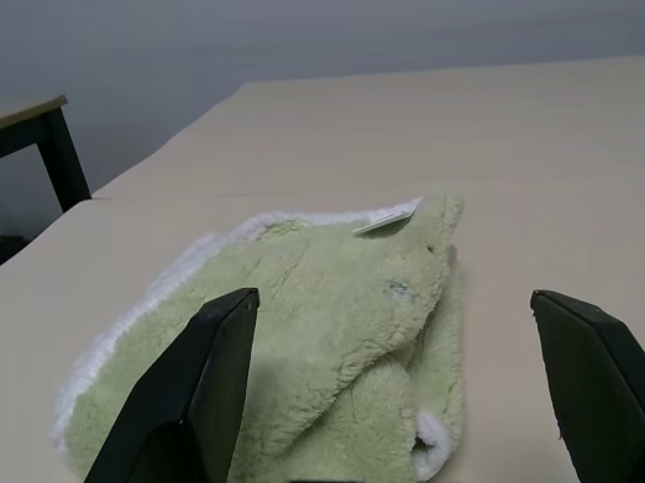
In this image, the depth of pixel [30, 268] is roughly 31.2 centimeters.
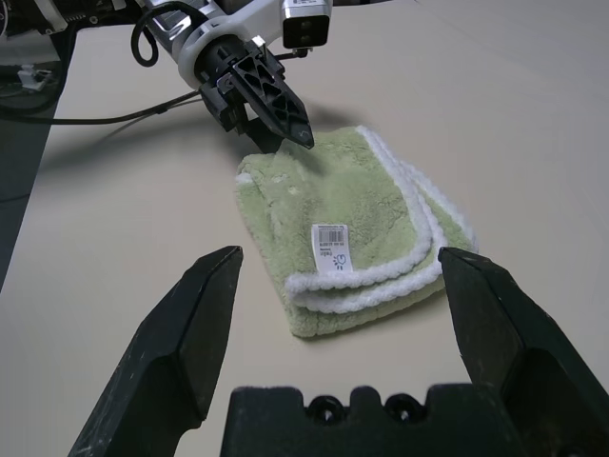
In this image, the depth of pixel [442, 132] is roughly 38.8 centimeters.
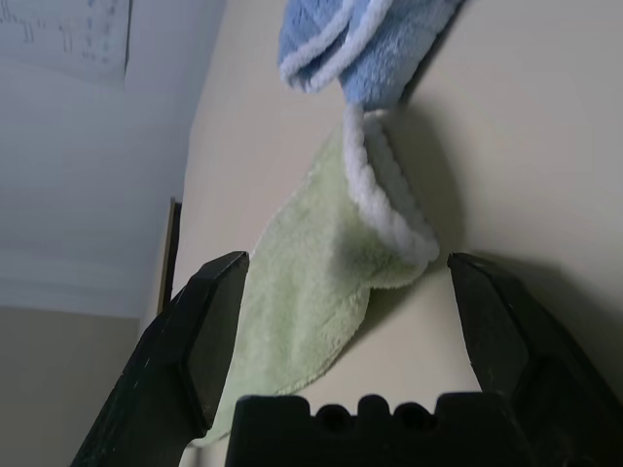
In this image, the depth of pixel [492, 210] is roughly 12.5 centimeters.
